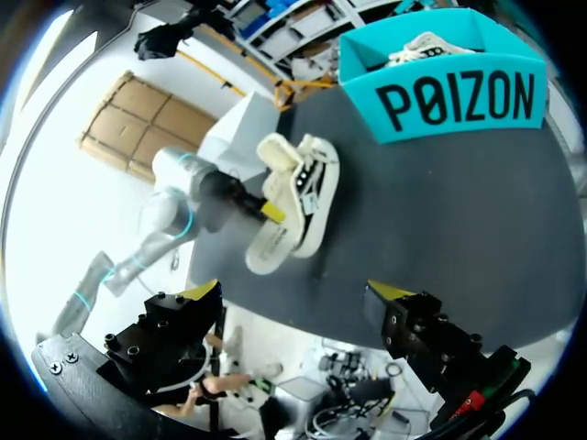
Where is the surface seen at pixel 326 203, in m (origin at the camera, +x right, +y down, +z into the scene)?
(0.065, -0.024, 0.366)

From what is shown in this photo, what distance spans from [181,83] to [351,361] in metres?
2.63

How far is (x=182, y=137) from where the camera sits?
53.21 inches

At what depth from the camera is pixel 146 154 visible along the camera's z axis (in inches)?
44.54

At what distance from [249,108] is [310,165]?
0.37 meters

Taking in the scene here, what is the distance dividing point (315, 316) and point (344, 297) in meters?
0.06

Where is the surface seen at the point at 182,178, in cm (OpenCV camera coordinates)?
(-23.8, -8.2, 36.4)

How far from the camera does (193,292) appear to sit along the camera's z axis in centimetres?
8.6

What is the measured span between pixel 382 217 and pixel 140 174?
160.6 cm

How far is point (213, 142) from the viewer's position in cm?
83.5

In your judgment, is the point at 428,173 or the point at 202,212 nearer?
the point at 428,173

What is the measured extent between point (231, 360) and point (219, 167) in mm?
1713

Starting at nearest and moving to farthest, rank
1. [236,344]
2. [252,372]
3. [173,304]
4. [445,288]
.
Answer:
[173,304]
[445,288]
[252,372]
[236,344]

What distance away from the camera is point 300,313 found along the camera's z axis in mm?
331

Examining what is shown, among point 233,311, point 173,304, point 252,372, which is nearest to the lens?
point 173,304

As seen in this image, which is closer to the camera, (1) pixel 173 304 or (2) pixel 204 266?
(1) pixel 173 304

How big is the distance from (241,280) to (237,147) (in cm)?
36.4

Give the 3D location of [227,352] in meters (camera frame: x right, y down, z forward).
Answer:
(-0.578, 1.209, 1.350)

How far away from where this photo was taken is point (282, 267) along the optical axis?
400 millimetres

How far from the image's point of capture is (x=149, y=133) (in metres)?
1.14

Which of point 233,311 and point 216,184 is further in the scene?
point 233,311

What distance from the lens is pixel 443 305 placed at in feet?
0.60

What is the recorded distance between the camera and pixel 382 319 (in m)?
0.08
